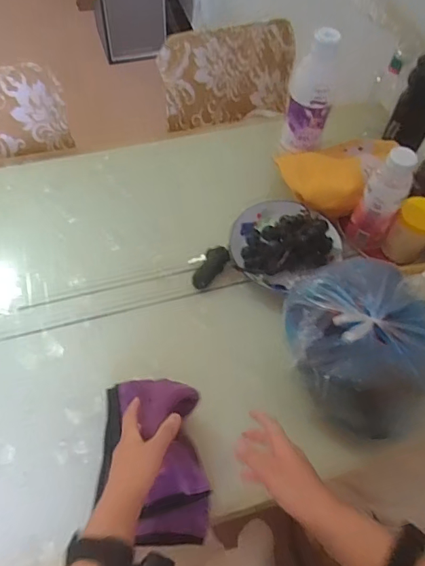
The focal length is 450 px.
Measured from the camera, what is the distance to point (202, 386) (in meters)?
0.683

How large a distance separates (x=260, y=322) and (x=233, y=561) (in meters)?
0.378

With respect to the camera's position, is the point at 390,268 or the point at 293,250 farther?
the point at 293,250

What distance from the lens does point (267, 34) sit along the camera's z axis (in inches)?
40.96

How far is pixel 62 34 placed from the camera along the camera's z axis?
89.98 inches

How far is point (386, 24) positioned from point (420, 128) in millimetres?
296

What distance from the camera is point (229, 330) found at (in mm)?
725

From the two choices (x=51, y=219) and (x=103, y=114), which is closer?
(x=51, y=219)

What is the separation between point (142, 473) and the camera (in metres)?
0.467

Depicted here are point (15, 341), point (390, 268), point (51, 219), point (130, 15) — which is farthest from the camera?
point (130, 15)

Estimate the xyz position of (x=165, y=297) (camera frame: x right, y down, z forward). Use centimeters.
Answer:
(-7.8, 2.4, 75.3)

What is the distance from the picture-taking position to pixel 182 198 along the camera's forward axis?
2.869ft

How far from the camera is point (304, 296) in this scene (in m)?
0.603

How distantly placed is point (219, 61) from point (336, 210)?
491mm

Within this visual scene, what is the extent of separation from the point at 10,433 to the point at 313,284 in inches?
18.42

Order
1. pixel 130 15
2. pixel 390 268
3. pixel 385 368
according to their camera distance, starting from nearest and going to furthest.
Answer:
1. pixel 385 368
2. pixel 390 268
3. pixel 130 15

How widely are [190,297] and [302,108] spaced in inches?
15.43

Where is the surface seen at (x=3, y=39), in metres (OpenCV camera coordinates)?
(-1.068, -1.245, 2.316)

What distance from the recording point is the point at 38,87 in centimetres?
94.9

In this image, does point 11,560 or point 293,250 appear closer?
point 11,560

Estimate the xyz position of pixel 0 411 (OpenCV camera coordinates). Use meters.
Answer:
(-0.301, 0.182, 0.642)

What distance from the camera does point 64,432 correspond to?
638 millimetres

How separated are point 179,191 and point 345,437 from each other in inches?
20.54
